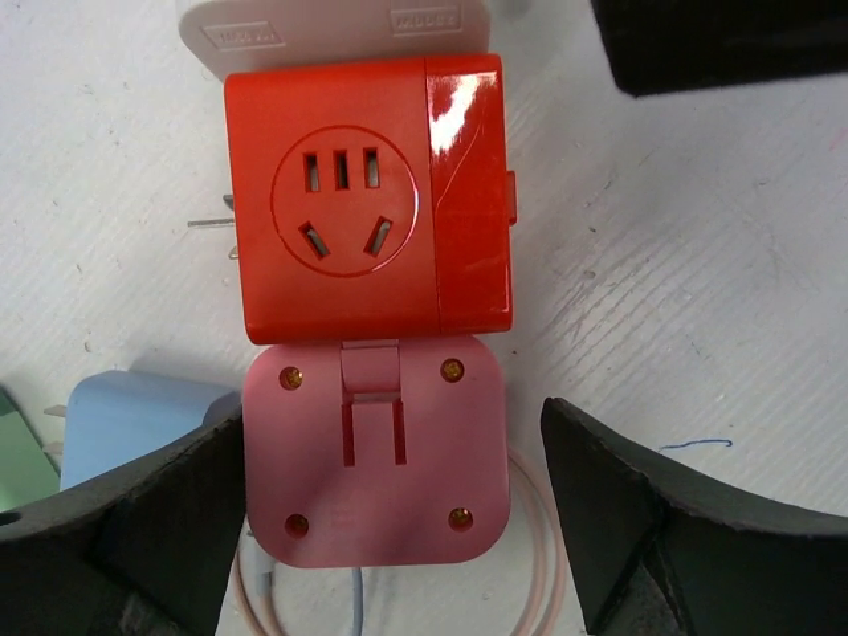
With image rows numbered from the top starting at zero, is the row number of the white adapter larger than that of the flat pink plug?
No
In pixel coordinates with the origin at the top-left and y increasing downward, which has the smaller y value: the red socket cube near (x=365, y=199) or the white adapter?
The white adapter
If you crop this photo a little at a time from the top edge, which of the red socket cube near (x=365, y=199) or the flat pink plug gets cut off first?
The red socket cube
